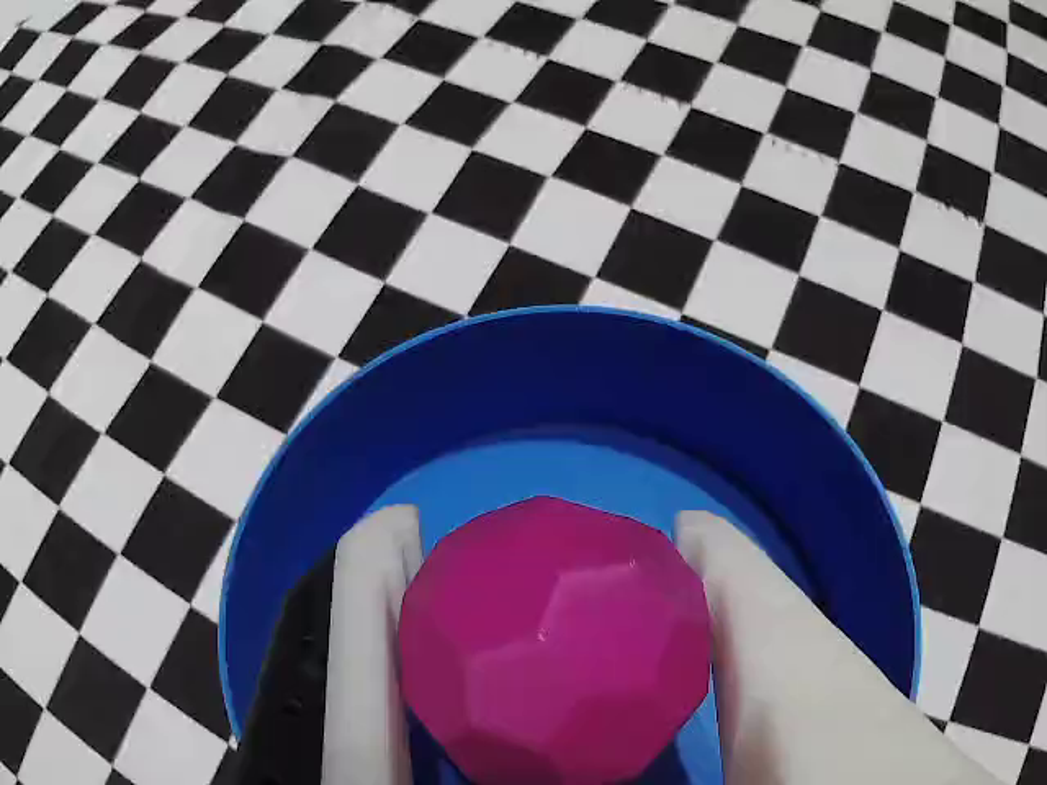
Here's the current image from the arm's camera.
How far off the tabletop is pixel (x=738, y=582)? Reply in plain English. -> Its height is 5.9 centimetres.
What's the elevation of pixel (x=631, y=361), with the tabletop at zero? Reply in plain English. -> It's 2.6 centimetres up.
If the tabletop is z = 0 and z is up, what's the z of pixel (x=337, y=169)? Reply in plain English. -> It's 0.0 centimetres up.
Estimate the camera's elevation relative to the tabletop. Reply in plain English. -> It's 15.7 centimetres up.
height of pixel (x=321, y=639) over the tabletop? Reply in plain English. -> It's 5.9 centimetres up.
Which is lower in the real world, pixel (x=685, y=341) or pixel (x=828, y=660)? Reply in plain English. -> Pixel (x=685, y=341) is lower.
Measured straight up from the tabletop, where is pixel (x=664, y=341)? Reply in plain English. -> It's 3.5 centimetres up.
